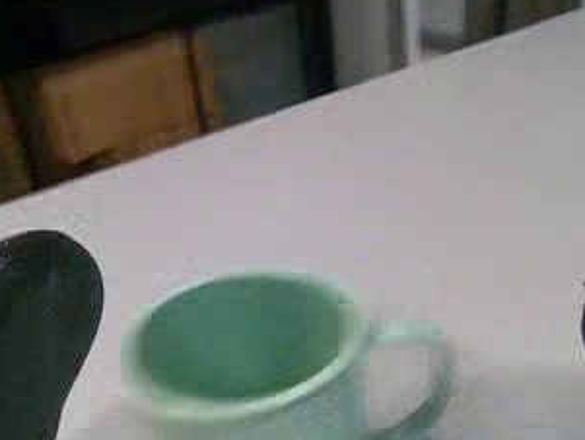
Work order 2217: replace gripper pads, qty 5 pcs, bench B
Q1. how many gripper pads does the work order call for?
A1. It calls for 5 pcs.

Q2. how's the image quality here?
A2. It's soft and low-res, with blurry edges and a background that's out of focus.

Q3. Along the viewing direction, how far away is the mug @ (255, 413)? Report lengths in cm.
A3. 25.2 centimetres

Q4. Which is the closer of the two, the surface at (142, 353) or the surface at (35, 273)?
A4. the surface at (35, 273)

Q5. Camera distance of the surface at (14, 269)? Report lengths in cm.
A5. 8.2 centimetres

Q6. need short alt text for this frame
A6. A wrist-camera view of a green mug on a pale tabletop, with a dark rounded shape at the left edge.

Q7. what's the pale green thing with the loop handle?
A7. It's a mug.

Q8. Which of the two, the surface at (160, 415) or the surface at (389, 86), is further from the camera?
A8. the surface at (389, 86)

